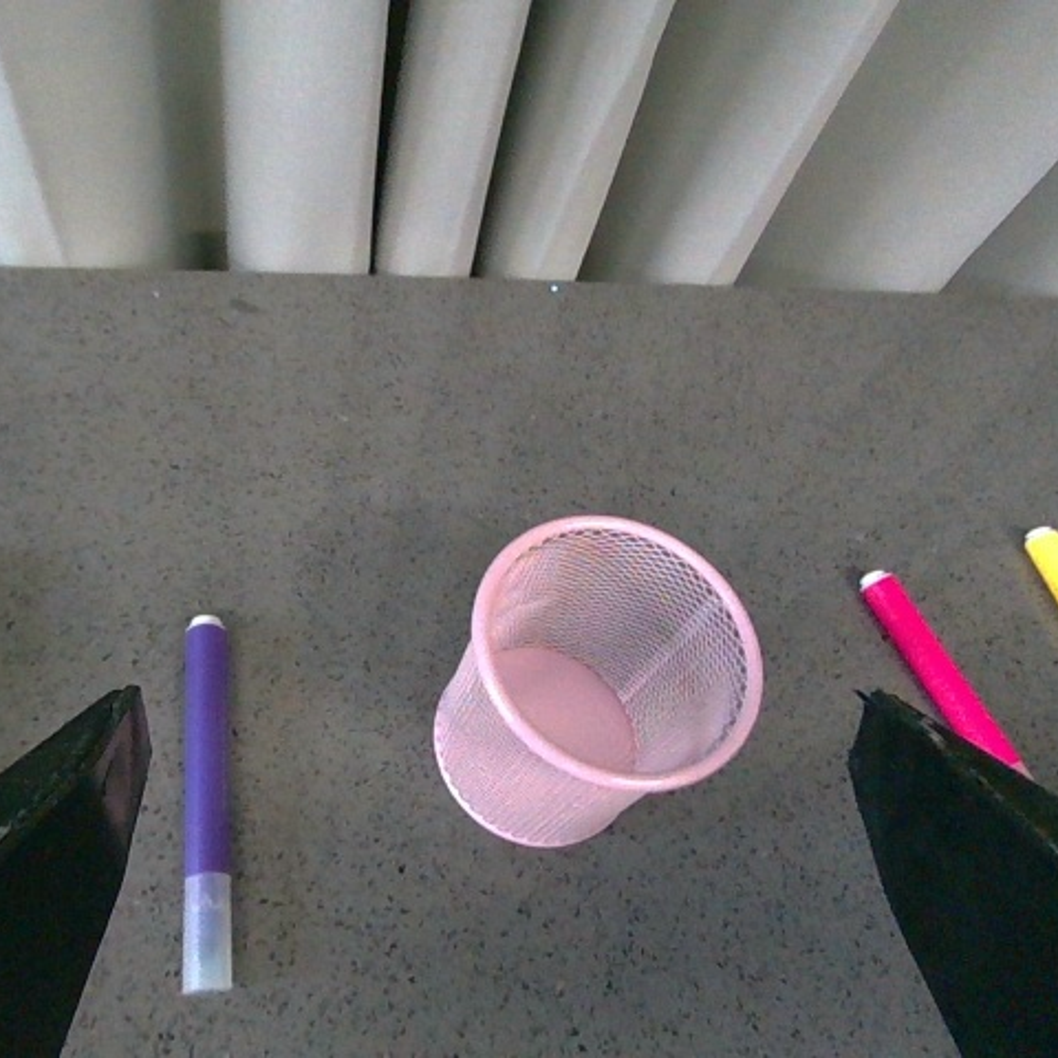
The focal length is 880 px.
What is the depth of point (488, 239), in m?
0.50
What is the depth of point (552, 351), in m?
0.47
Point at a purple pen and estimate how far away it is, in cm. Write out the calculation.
Location: (206, 640)
Edges: (207, 616), (207, 990)
Span in the image = 990 − 616 = 374 px
True span ≈ 13.1 cm
Depth = focal length × true span / span in the image = 880 × 13.1 / 374 = 30.8 cm
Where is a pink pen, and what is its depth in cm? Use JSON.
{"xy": [882, 589], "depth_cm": 40.3}
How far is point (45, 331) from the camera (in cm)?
43.0
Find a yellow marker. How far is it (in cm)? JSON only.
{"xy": [1054, 560], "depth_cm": 43.2}
